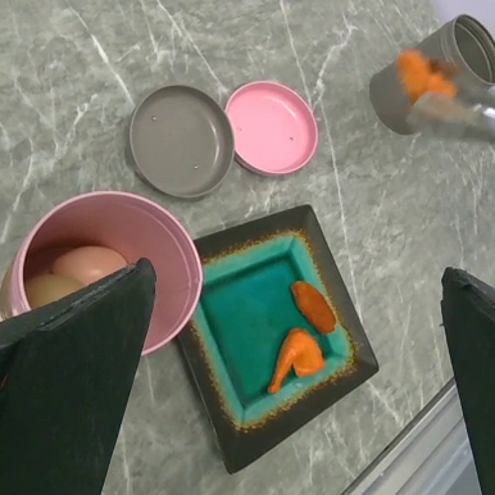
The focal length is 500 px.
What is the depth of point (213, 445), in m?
0.458
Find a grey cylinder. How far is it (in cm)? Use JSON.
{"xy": [473, 37], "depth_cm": 68.3}
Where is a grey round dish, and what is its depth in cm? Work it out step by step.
Position in the image: (180, 136)
Opposite edges: (132, 117), (229, 165)
Apparent size = sqrt((229 - 132)^2 + (165 - 117)^2) = 108 px
Physical size: about 10.7 cm
Depth = focal length * physical size / apparent size = 500 * 10.7 / 108 = 49.5 cm
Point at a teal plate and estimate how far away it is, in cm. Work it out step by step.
Position in the image: (245, 316)
Opposite edges: (232, 228), (304, 423)
Apparent size = sqrt((304 - 232)^2 + (423 - 228)^2) = 208 px
Physical size: about 20.7 cm
Depth = focal length * physical size / apparent size = 500 * 20.7 / 208 = 49.8 cm
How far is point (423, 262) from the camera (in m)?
0.702
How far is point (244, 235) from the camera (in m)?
0.519
